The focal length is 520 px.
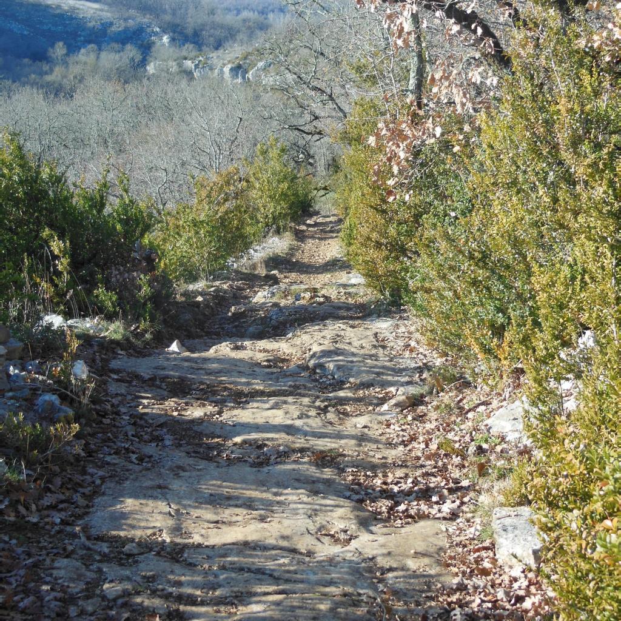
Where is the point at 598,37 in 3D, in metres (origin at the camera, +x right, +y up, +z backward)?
(2.75, 2.61, -4.93)

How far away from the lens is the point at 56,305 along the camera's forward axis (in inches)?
296

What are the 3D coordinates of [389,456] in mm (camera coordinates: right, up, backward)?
(755, -1407, -4965)

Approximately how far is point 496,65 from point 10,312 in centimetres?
659

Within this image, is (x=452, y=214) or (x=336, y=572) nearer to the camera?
(x=336, y=572)

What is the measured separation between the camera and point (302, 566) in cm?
314

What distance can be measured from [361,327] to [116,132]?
56.8m

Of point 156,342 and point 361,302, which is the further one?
point 361,302

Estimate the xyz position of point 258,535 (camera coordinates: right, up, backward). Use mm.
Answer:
(-342, -1488, -3412)

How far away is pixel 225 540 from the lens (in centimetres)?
333

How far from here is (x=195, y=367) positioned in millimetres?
6801

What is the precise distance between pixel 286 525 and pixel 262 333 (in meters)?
5.80

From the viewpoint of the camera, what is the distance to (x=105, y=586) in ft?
8.85

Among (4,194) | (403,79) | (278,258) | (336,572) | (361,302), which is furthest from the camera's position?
(278,258)

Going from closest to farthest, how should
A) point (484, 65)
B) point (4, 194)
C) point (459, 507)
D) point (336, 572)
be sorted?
point (336, 572) → point (459, 507) → point (484, 65) → point (4, 194)

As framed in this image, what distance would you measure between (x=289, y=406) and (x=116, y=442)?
1.91 m

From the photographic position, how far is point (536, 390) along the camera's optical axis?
337cm

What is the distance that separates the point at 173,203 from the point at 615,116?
25.1 metres

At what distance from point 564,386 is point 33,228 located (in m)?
7.53

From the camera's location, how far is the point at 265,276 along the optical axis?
14062 mm

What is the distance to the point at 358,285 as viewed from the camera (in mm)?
11656

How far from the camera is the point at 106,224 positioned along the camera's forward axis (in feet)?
27.8

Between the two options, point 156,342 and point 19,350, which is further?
point 156,342
